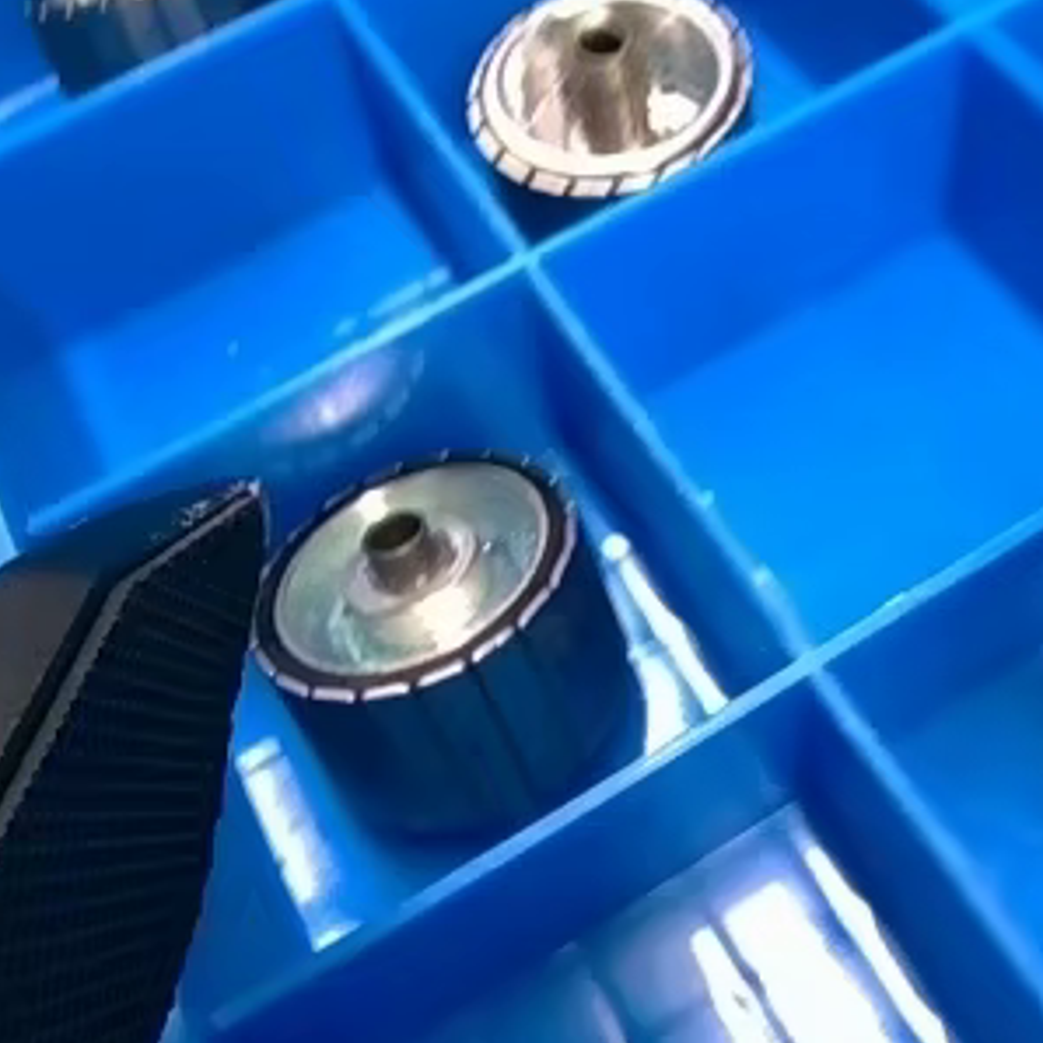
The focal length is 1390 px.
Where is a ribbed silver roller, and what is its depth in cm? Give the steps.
Location: (439, 642)
Edge pixels: (314, 733), (596, 557)
Span in pixels = √((596 - 314)² + (733 - 557)²) = 332 px
True span ≈ 3.1 cm
Distance = focal length × true span / span in pixels = 1390 × 3.1 / 332 = 13.0 cm
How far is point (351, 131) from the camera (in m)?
0.182
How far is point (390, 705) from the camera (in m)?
0.123
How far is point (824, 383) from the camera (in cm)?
16.7
